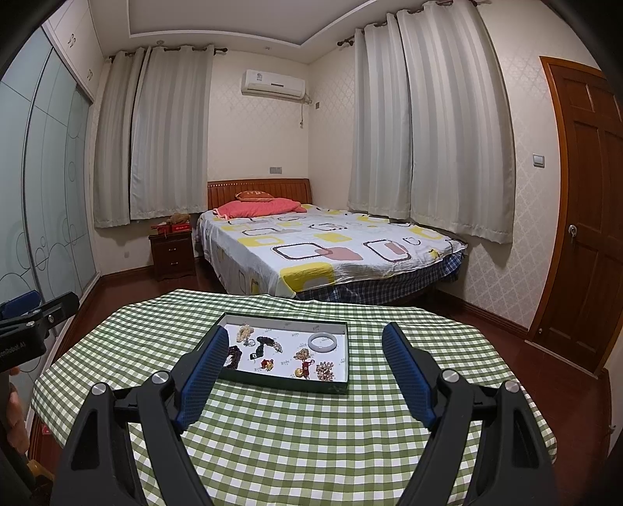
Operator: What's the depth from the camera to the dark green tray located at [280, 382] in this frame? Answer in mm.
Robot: About 408 millimetres from the camera.
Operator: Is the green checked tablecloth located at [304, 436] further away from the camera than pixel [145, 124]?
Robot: No.
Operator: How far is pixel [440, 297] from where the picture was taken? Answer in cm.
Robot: Around 172.0 centimetres.
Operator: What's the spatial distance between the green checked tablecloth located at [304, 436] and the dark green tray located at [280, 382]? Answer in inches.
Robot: Just about 4.7 inches.
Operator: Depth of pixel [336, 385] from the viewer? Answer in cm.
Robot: Looks like 39.3 centimetres.
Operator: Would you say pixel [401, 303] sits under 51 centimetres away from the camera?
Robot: No.
